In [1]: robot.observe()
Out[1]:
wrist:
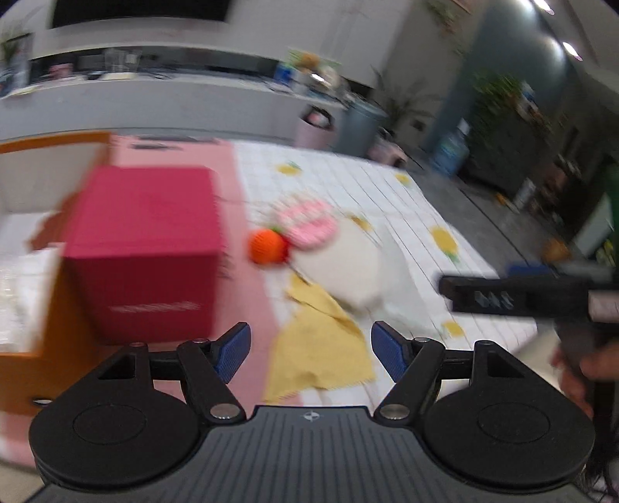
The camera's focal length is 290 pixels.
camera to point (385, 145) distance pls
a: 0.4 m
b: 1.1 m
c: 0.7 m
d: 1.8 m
d
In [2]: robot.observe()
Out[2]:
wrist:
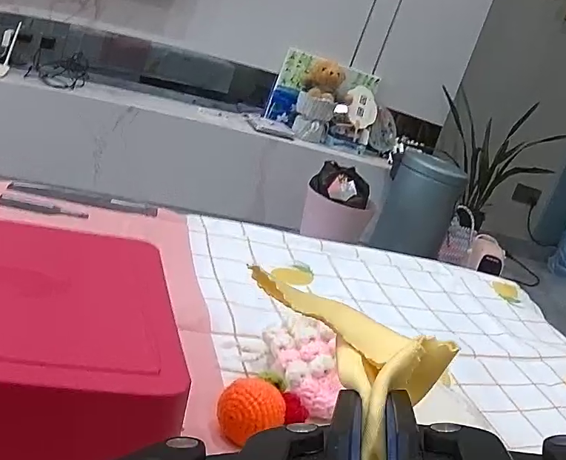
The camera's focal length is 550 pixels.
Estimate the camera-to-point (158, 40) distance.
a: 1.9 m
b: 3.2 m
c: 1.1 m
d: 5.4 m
a
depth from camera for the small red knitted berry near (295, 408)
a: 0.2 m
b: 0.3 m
b
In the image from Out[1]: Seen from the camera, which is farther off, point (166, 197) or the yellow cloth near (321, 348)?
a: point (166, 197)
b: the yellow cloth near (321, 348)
b
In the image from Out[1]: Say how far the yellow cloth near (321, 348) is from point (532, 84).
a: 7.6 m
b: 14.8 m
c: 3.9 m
c
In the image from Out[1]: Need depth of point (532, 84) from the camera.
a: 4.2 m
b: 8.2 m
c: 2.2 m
c
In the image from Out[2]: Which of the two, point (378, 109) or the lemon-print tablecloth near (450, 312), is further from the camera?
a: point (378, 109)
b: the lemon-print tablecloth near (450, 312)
a
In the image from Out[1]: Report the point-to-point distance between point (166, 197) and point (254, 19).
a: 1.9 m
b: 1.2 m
a
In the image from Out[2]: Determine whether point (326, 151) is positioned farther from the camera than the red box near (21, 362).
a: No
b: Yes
b
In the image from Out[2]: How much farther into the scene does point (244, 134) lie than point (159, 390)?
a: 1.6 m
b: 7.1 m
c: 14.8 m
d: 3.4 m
a
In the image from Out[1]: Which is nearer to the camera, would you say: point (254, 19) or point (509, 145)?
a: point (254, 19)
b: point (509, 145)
a
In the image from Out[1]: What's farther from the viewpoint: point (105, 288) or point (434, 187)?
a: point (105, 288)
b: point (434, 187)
b
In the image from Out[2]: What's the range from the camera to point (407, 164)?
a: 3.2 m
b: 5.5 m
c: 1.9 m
c
